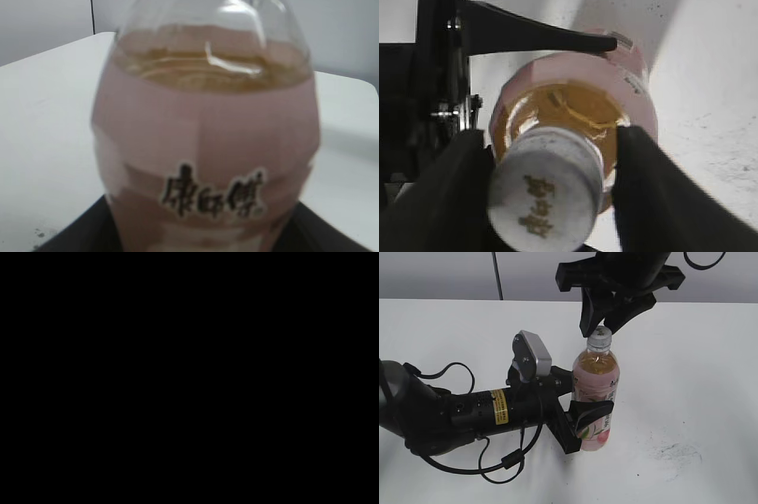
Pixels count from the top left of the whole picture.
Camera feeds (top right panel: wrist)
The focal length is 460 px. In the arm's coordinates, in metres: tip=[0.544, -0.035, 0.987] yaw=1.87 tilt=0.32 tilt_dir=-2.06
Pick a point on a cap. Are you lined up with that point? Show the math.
Cap: pixel (544, 200)
Spot straight below the gripper: (552, 161)
Gap right in the picture: about 0.000 m
Gap up in the picture: about -0.006 m
Picture right, in the arm's axes = (cos(yaw), sin(yaw)) = (cos(1.87), sin(1.87)) = (-0.295, 0.956)
Picture up, in the arm's axes = (-sin(yaw), cos(yaw)) = (-0.956, -0.295)
Move = gap right * picture right + gap up * picture up = 0.000 * (-0.295, 0.956) + (-0.006) * (-0.956, -0.295) = (0.006, 0.002) m
Target = tip + move = (0.544, -0.035) + (0.006, 0.002) = (0.550, -0.033) m
Distance to move = sqrt(0.006^2 + 0.002^2) = 0.006 m
Lined up (within 0.02 m)? 0.006 < 0.02, so yes
